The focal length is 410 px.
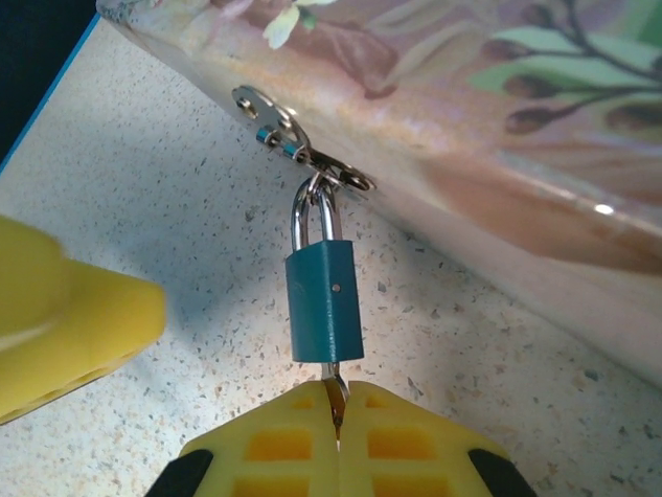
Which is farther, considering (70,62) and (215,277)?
(70,62)

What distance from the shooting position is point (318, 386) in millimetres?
87

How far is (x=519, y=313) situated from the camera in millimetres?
111

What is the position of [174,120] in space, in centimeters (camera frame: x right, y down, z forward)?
(-10.6, -8.6, 27.6)

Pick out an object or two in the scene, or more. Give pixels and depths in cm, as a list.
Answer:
- key (333, 391): 8.5 cm

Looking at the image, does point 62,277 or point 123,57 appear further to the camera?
point 123,57

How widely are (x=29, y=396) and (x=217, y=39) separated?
0.098 meters

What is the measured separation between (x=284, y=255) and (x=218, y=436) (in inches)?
4.15

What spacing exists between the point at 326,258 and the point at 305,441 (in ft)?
0.110

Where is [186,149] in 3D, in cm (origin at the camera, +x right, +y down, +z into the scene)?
(-8.9, -6.1, 25.2)

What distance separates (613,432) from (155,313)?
11.9 cm

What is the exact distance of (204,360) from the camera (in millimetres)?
172

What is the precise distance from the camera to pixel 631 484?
0.281 feet

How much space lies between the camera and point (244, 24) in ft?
0.246

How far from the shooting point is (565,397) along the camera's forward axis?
0.098m

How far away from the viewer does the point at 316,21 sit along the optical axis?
6.1cm

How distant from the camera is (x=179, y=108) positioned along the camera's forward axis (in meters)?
0.280

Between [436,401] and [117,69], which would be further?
[117,69]
